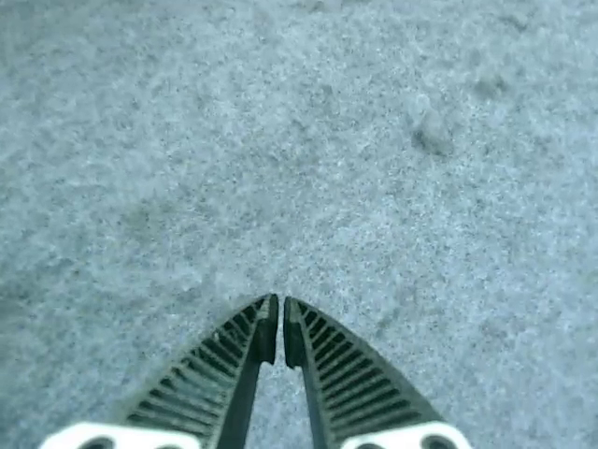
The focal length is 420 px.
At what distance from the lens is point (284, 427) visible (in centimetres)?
14.8

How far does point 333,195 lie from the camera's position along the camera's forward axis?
0.187m

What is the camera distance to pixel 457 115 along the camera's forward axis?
208 millimetres

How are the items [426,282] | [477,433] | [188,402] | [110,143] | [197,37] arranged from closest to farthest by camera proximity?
1. [188,402]
2. [477,433]
3. [426,282]
4. [110,143]
5. [197,37]

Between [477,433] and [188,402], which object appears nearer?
[188,402]

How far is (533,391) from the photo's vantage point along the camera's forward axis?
0.157m

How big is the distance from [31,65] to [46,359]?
0.482ft

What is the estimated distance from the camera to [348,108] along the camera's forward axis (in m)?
0.207

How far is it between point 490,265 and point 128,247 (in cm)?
15.0

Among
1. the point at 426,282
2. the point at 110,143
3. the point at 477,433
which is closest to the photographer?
the point at 477,433

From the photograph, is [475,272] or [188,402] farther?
[475,272]

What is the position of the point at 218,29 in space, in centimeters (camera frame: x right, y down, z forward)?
(-4.9, -10.4, 22.6)

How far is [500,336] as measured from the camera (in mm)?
165

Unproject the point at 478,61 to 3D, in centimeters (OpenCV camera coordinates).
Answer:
(8.9, -8.6, 22.3)

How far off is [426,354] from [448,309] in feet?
0.067

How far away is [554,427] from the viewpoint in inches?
5.97

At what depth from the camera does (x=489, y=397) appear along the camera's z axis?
0.510ft

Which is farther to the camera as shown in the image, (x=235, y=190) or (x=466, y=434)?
(x=235, y=190)

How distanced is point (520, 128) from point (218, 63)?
0.154 m

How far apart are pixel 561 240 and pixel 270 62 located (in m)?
0.161

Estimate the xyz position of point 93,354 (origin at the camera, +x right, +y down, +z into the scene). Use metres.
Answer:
(-0.079, 0.047, 0.156)

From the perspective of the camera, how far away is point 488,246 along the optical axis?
180mm

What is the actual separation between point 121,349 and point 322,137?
124mm
